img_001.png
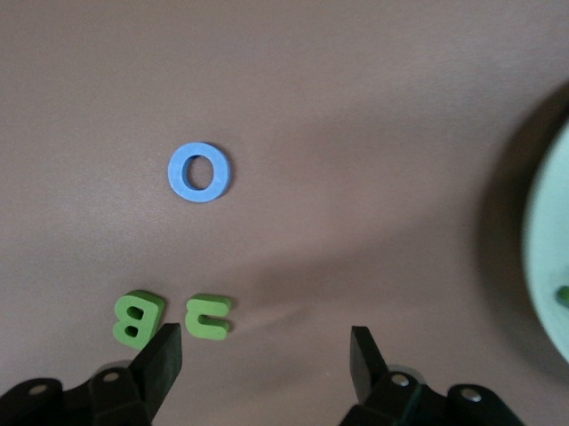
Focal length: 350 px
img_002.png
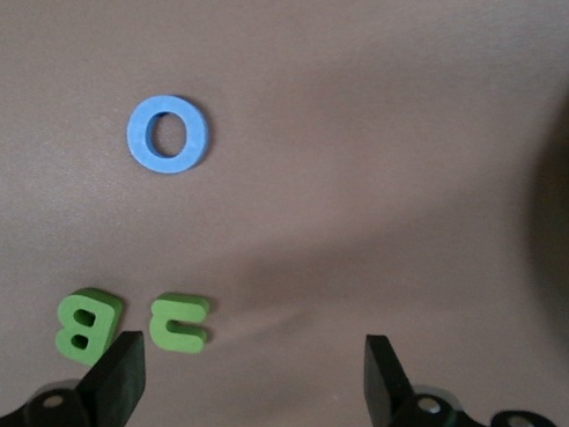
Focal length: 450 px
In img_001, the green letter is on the left.
